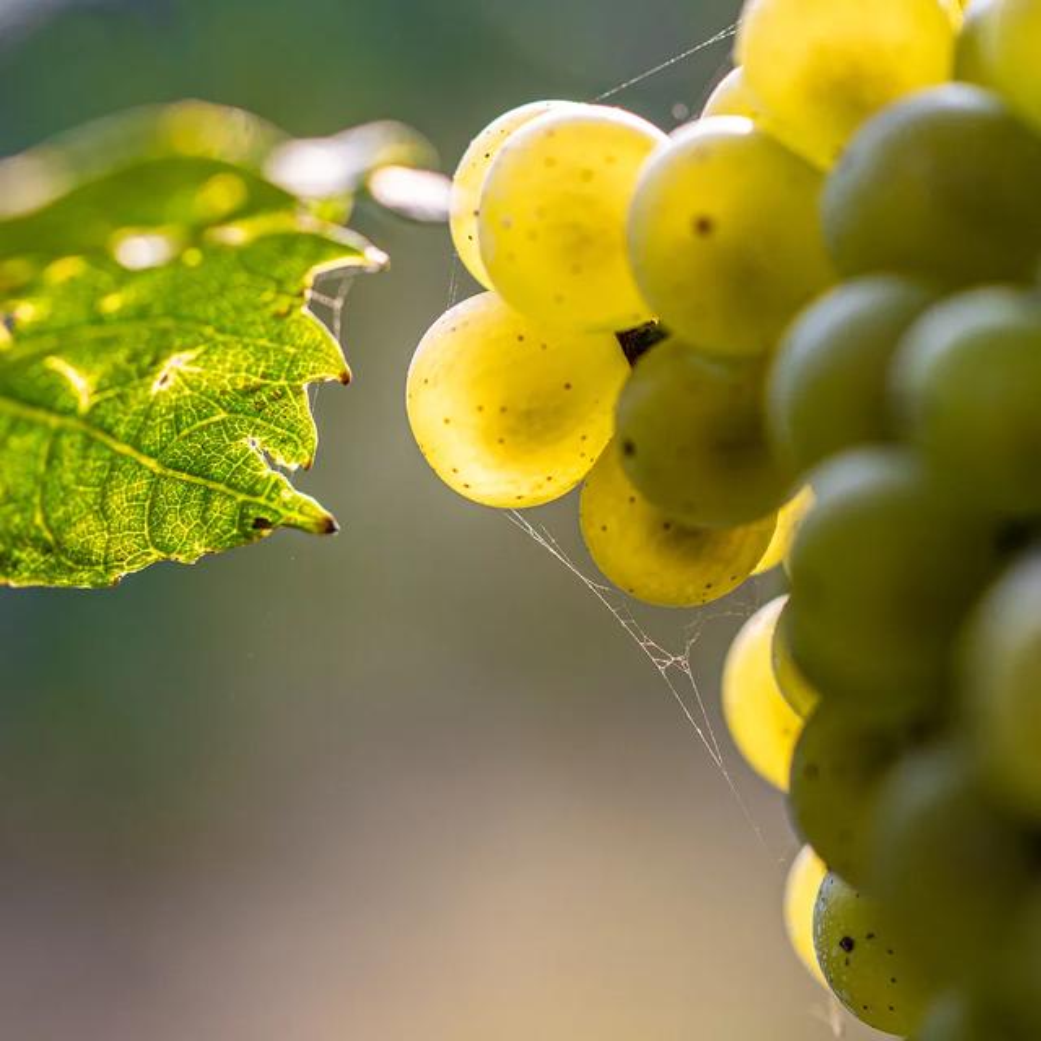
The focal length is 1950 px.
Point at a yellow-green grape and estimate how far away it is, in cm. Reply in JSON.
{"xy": [727, 236], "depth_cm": 12.6}
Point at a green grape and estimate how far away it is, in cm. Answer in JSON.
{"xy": [884, 584], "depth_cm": 10.9}
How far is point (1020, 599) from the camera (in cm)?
10.3
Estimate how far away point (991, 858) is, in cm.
10.7
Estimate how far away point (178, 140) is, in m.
0.11
